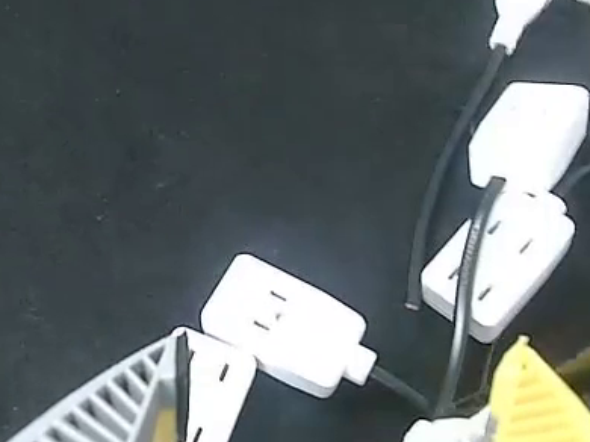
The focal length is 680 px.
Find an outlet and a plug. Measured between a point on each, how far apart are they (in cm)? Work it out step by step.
Outlet: pixel (531, 227), depth ~ 23.3 cm
Plug: pixel (303, 333), depth ~ 22.0 cm
Difference in the image plane ~ 8.6 cm
Depth difference = 23.3 - 22.0 = 1.3 cm
Total distance = sqrt(difference in the image plane**2 + depth difference**2) = sqrt(8.6**2 + 1.3**2) = 8.7 cm
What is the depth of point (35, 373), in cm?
23.0
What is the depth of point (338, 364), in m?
0.217
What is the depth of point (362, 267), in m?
0.249
